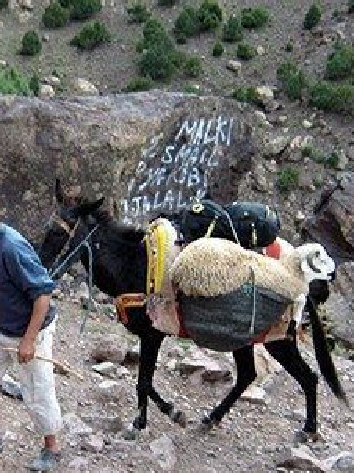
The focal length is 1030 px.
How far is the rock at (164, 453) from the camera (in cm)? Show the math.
Endpoints: (164, 434), (164, 470)
True size ≈ 22.4 cm
Size in the image = 470 - 434 = 36 px
Distance from the camera = focal length · true size / size in the image = 1030 · 22.4 / 36 = 640.9 cm
